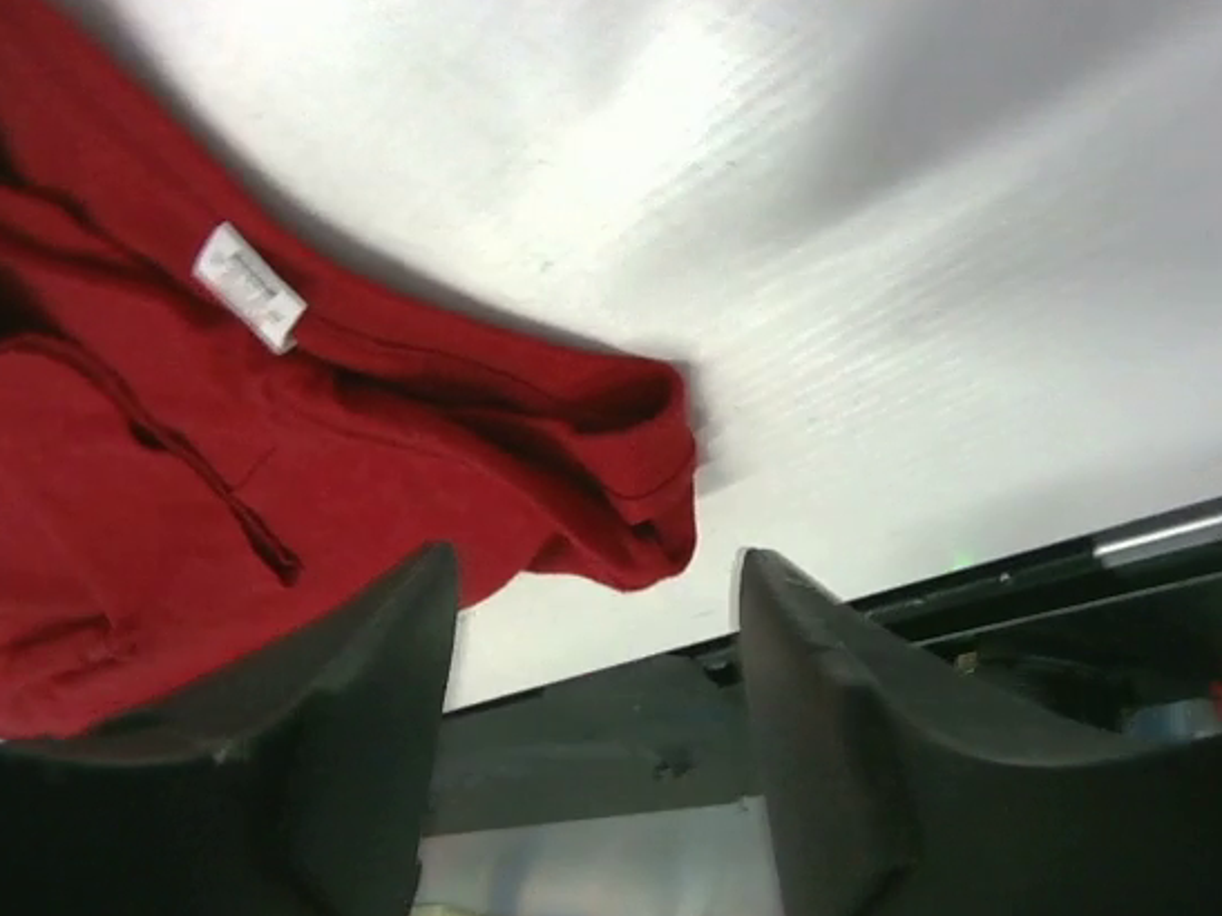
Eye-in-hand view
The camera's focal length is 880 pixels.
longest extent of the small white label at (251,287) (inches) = 1
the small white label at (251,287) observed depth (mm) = 185
